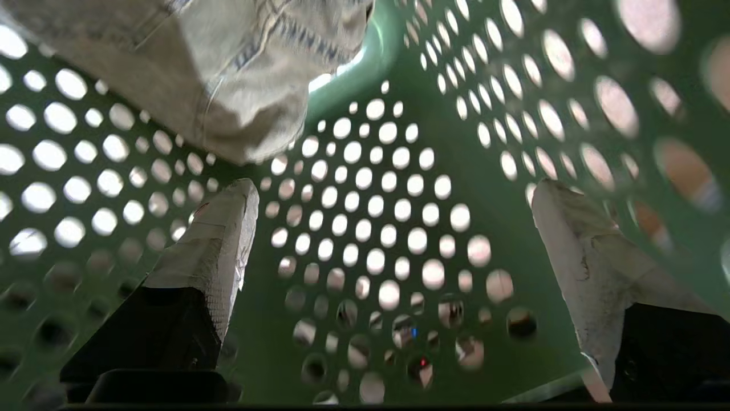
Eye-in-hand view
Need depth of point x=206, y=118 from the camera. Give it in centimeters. 30.5cm.
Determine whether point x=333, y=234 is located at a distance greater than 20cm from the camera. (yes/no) Yes.
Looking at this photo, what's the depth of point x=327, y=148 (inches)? 14.1in.
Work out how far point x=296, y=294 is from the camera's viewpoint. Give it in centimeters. 31.2cm.
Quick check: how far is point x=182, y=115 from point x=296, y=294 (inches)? 6.9in.
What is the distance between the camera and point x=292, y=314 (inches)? 11.9in.
